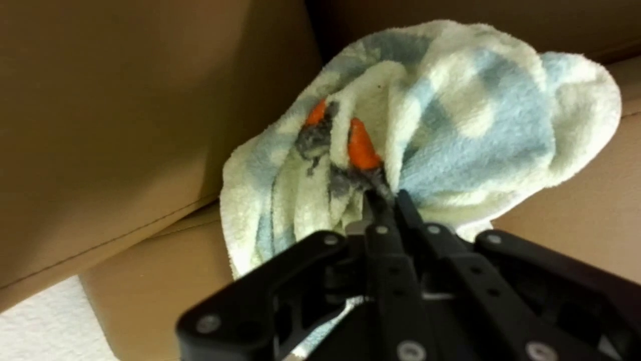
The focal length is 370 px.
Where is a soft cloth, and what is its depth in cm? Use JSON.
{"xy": [463, 119], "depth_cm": 15.5}
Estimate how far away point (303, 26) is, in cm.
37.7
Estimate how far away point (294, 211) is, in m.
0.176
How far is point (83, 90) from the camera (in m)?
0.163
